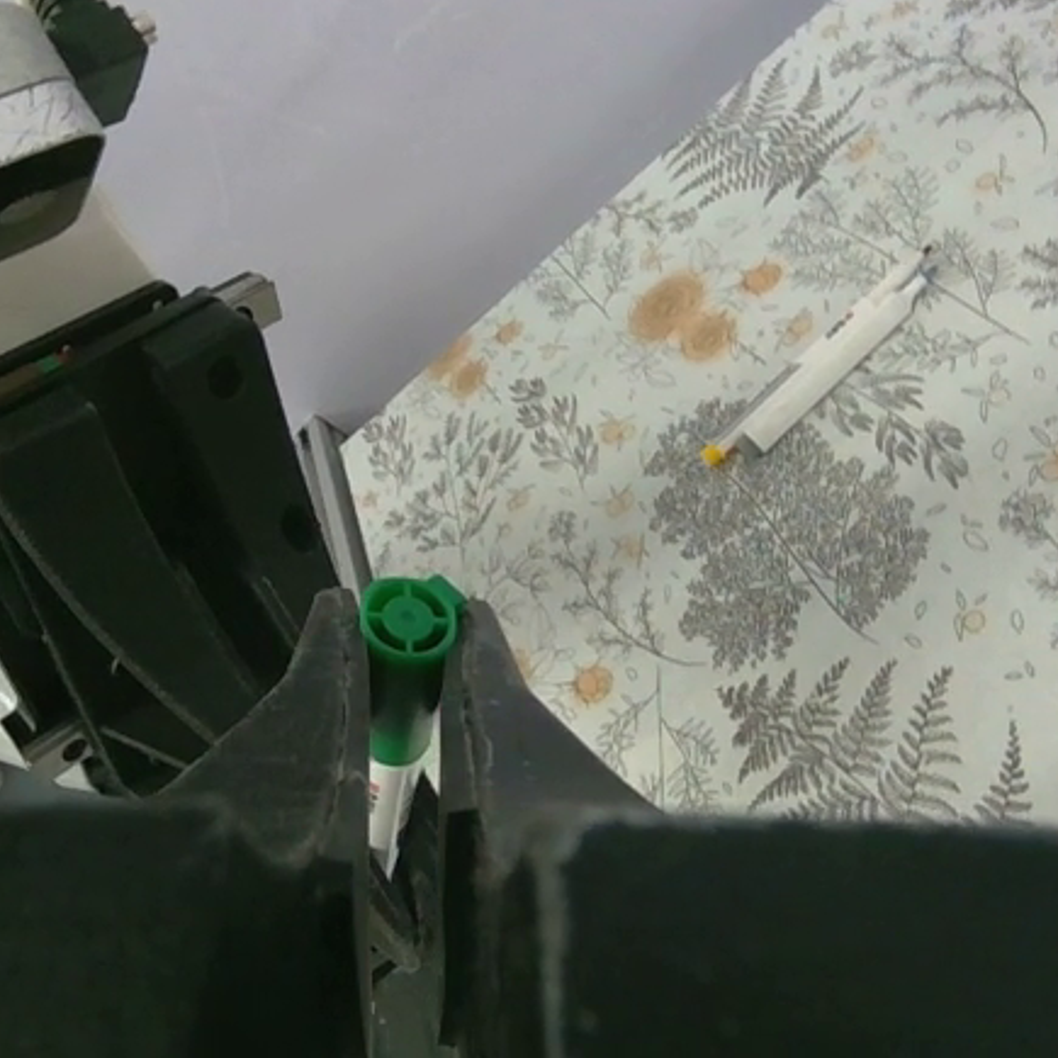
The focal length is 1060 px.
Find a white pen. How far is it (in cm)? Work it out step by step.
Position in the image: (813, 375)
Edges: (717, 465), (926, 268)
Size in pixels = √((926 − 717)² + (465 − 268)²) = 287 px
Physical size ≈ 12.2 cm
Distance = focal length × physical size ÷ size in pixels = 1060 × 12.2 ÷ 287 = 45.1 cm
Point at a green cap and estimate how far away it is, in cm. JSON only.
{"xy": [404, 606], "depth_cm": 13.2}
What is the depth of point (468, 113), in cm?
65.0
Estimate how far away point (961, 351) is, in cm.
42.7
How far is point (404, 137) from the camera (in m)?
0.652
